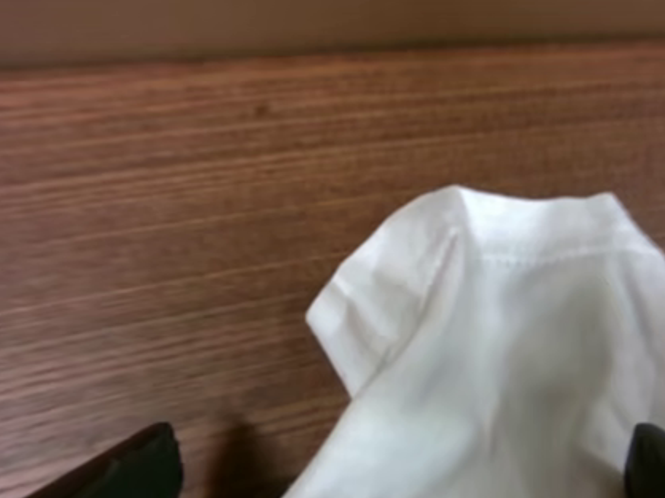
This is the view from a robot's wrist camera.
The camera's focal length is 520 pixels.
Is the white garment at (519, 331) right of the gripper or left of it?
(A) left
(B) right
(B)
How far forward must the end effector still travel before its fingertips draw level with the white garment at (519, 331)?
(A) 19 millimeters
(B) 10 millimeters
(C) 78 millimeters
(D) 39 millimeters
(D)
